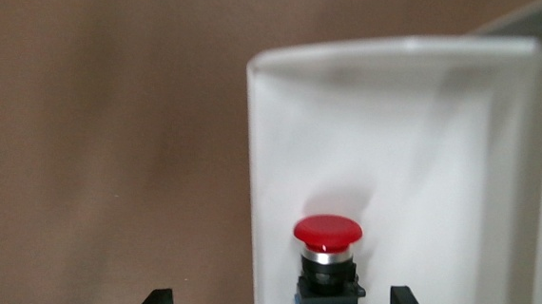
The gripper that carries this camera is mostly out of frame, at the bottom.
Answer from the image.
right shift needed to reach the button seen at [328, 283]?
yep

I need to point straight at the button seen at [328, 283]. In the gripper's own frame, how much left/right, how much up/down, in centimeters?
right by 2.5 centimeters, down by 2.3 centimeters

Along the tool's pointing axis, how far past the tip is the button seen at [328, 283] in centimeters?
5.9 centimeters

